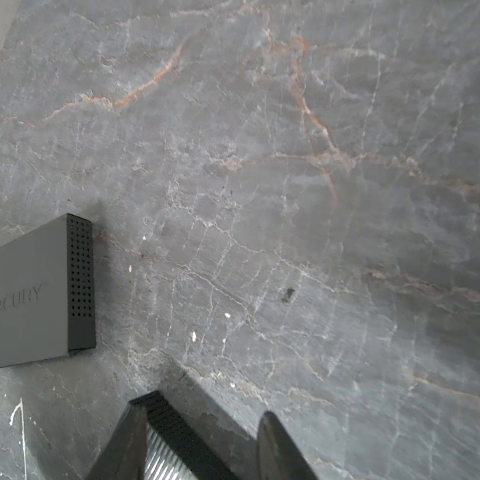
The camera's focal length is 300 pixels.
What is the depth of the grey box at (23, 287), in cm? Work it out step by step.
Real size ≈ 10.2 cm
Edges: (22, 235), (26, 362)
Size in the image = √((26 − 22)² + (362 − 235)²) = 127 px
Depth = focal length × real size / size in the image = 300 × 10.2 / 127 = 24.1 cm
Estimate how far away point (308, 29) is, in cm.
19.1
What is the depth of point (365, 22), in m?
0.173
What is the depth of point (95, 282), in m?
0.247
